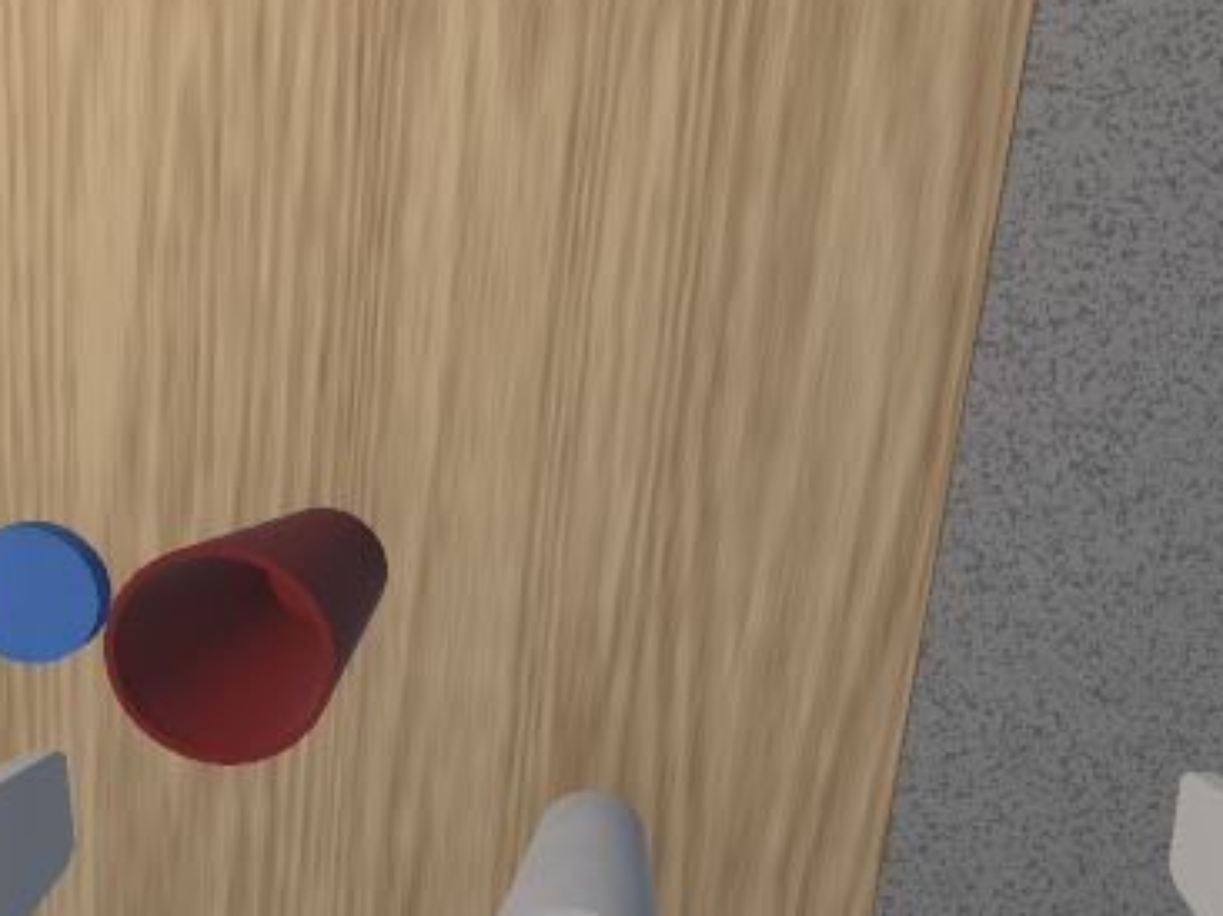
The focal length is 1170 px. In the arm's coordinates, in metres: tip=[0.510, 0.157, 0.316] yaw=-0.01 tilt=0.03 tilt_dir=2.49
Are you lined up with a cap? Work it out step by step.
Cap: at (31, 593)
Spot straight below the gripper: (661, 408)
Gap right in the picture ≈ -0.242 m
Gap up in the picture ≈ -0.078 m
Picture right, in the arm's axes = (cos(yaw), sin(yaw)) = (cos(-0.01), sin(-0.01)) = (1.000, -0.010)
Picture up, in the arm's axes = (-sin(yaw), cos(yaw)) = (0.010, 1.000)
Move = gap right × picture right + gap up × picture up = -0.242 × (1.000, -0.010) + (-0.078) × (0.010, 1.000) = (-0.243, -0.076) m
Target = tip + move = (0.510, 0.157) + (-0.243, -0.076) = (0.267, 0.081) m
Length of the move = √((-0.243)² + (-0.076)²) = 0.255 m
Lined up (within 0.02 m)? 0.255 ≥ 0.02, so no
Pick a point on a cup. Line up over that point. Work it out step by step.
Cup: at (245, 633)
Spot straight below the gripper: (661, 408)
Gap right in the picture ≈ -0.150 m
Gap up in the picture ≈ -0.084 m
Picture right, in the arm's axes = (cos(yaw), sin(yaw)) = (cos(-0.01), sin(-0.01)) = (1.000, -0.010)
Picture up, in the arm's axes = (-sin(yaw), cos(yaw)) = (0.010, 1.000)
Move = gap right × picture right + gap up × picture up = -0.150 × (1.000, -0.010) + (-0.084) × (0.010, 1.000) = (-0.151, -0.083) m
Target = tip + move = (0.510, 0.157) + (-0.151, -0.083) = (0.359, 0.074) m
Length of the move = √((-0.151)² + (-0.083)²) = 0.172 m
Lined up already (within 0.02 m)? 0.172 ≥ 0.02, so no
